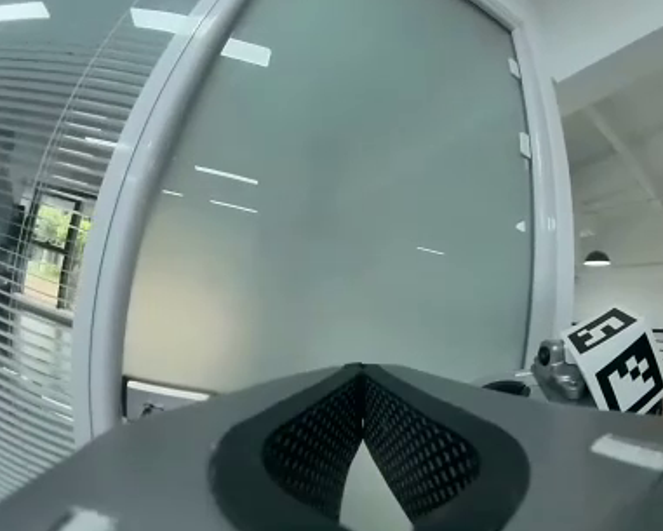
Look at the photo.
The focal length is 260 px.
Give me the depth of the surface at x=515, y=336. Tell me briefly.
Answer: The z-distance from the camera to the surface at x=515, y=336 is 600 mm.
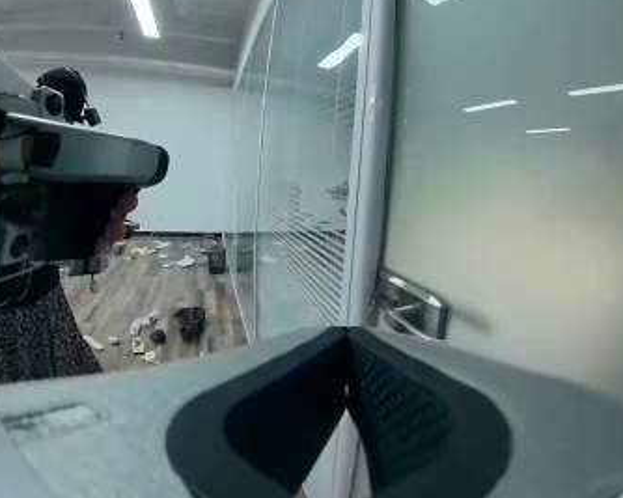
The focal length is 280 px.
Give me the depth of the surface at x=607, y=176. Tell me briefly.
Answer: The z-distance from the camera to the surface at x=607, y=176 is 174 mm.
